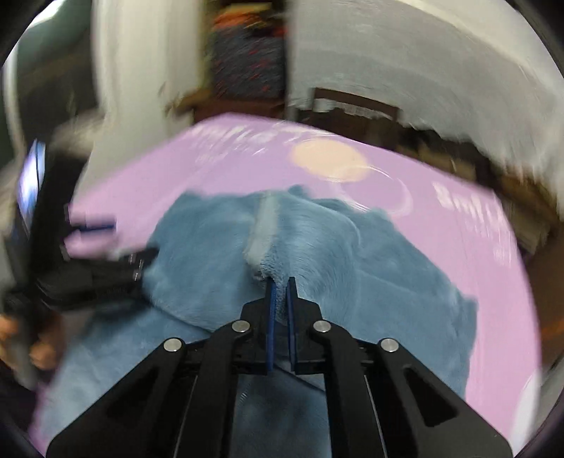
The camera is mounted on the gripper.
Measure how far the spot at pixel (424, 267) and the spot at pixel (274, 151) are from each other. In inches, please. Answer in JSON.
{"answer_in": 13.8}
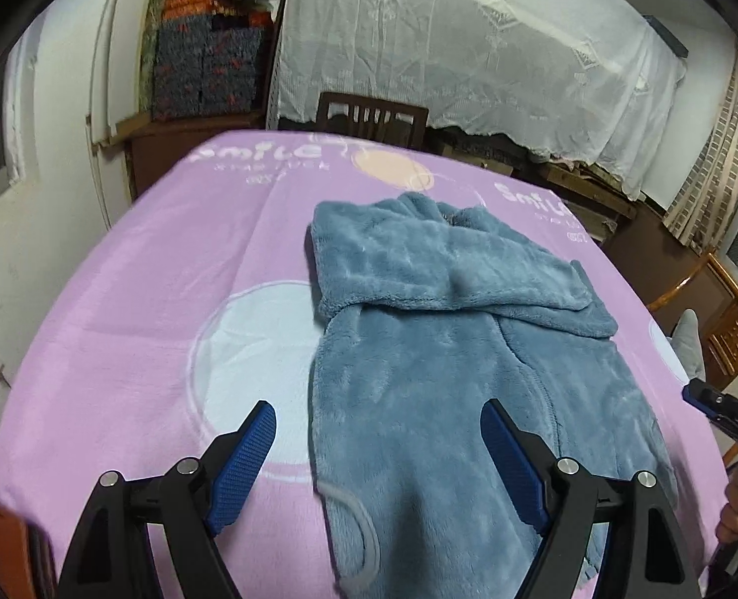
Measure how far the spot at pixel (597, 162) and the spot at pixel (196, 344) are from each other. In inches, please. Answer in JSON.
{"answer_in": 63.7}
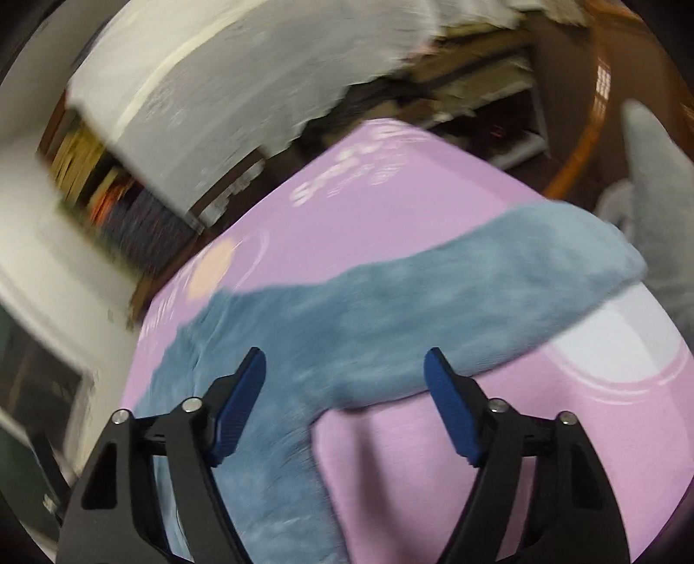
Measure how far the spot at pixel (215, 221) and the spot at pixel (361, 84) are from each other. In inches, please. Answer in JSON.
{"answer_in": 32.7}
